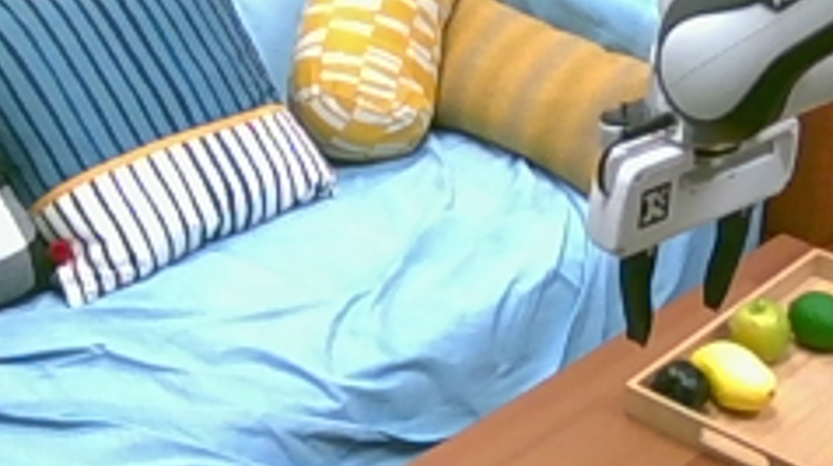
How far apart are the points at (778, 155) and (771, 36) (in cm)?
28.1
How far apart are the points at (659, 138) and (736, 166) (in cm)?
8.5
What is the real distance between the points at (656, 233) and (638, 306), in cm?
7.4
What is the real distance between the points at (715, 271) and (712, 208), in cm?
8.6
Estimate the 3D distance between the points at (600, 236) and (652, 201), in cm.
4.6
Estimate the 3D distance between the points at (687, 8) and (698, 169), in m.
0.20
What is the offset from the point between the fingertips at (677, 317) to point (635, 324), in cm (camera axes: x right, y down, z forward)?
-3.7, 0.7, -3.3
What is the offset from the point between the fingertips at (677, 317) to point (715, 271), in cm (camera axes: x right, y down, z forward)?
3.2, -3.8, 0.5
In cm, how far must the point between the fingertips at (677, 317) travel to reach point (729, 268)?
5.9
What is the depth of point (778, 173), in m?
1.11
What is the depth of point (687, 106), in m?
0.87
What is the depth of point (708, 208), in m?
1.07
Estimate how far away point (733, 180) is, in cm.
107.3
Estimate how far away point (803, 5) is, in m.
0.80
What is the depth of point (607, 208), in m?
1.01
